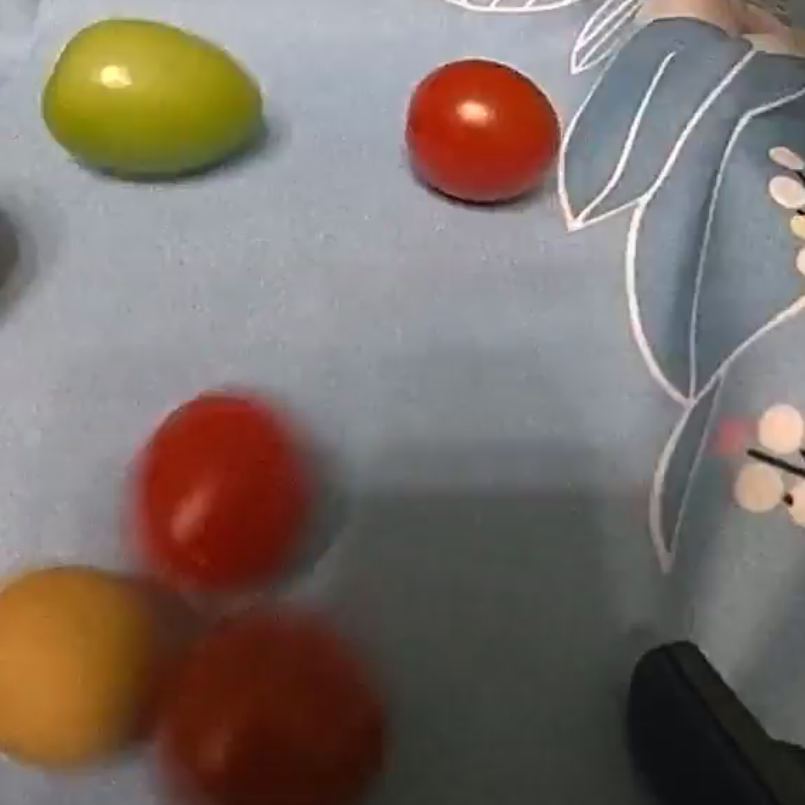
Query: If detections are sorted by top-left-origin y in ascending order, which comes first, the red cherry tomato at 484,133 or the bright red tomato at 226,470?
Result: The red cherry tomato.
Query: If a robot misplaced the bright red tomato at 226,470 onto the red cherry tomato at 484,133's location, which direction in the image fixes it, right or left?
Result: Left.
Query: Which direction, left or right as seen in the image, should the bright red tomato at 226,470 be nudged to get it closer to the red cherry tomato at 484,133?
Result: Right.
